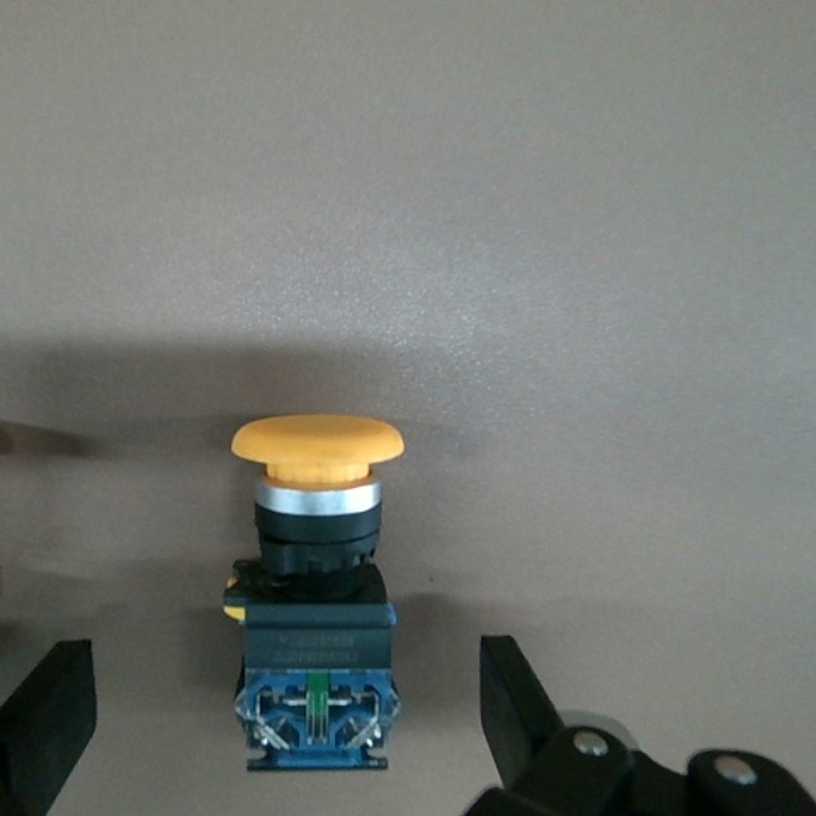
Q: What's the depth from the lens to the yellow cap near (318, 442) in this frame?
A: 14.8 cm
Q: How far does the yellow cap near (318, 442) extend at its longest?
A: 4.0 cm
